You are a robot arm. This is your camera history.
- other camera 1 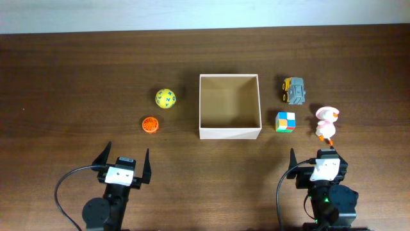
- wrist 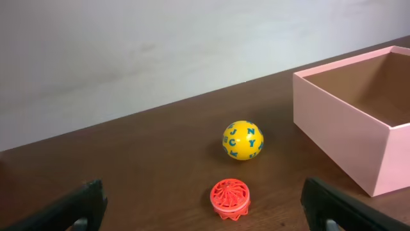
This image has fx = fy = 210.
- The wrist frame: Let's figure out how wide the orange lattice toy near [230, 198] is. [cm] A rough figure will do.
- 5cm
